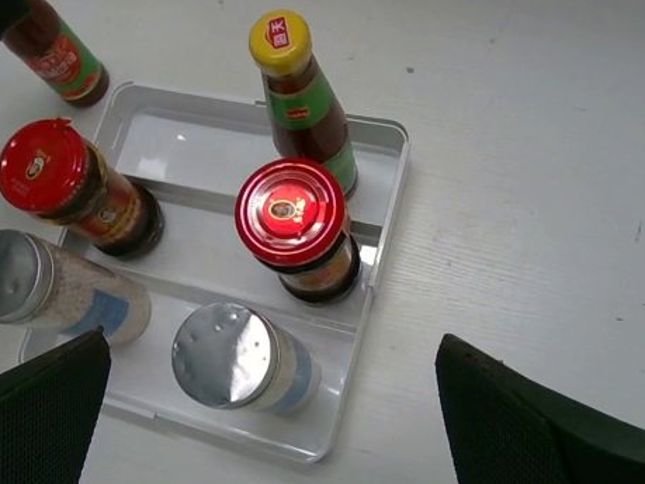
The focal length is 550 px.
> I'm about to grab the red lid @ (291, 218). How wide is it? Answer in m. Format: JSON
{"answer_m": 0.065}
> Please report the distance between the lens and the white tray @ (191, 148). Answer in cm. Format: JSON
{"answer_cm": 50.4}
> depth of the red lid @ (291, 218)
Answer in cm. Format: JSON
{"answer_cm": 32.1}
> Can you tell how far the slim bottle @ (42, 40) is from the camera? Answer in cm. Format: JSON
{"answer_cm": 46.4}
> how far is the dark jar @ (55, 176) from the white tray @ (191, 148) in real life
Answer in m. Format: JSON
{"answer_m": 0.165}
